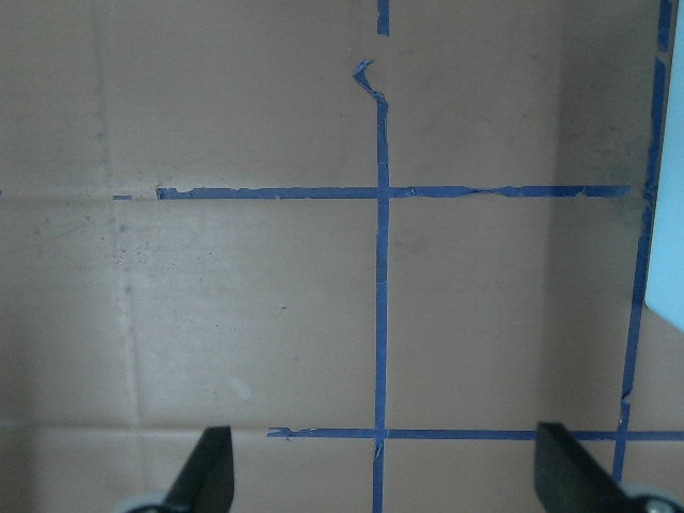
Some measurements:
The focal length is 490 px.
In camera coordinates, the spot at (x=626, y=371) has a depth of 474 millimeters.
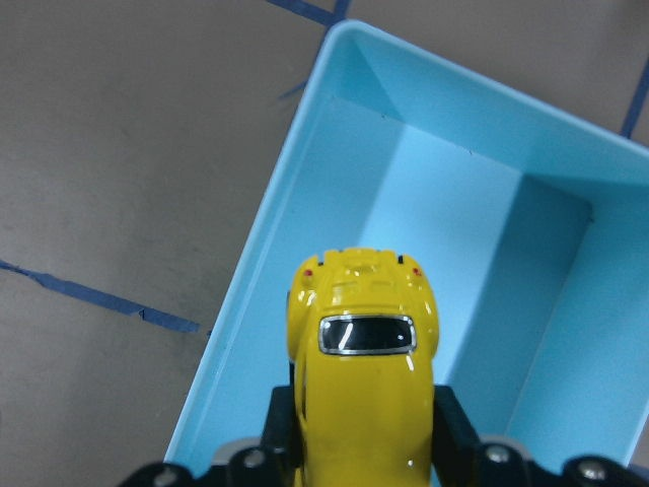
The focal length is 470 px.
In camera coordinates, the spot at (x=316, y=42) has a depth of 326 millimeters.
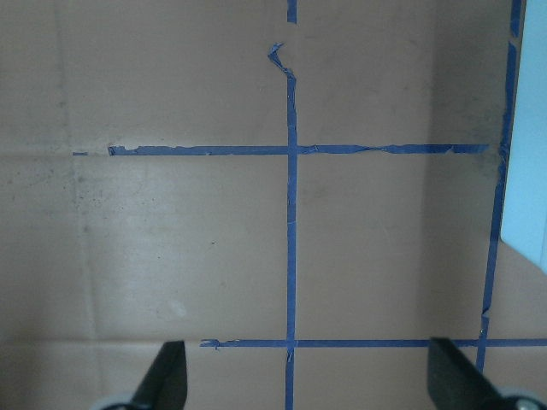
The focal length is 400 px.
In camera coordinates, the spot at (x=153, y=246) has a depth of 473 millimeters.
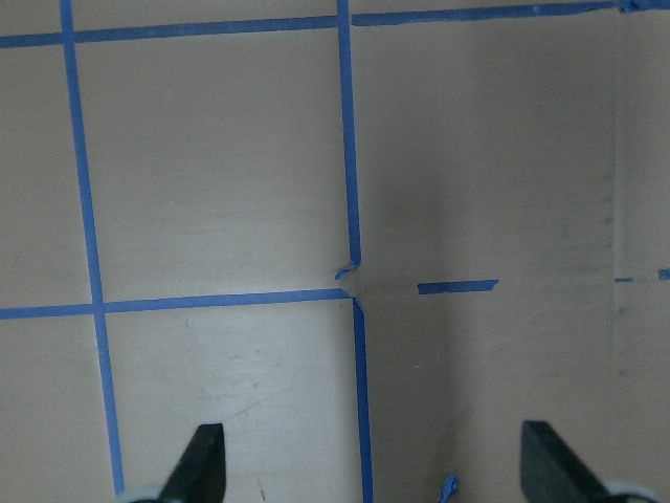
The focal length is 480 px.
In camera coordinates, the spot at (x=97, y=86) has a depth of 428 millimeters.
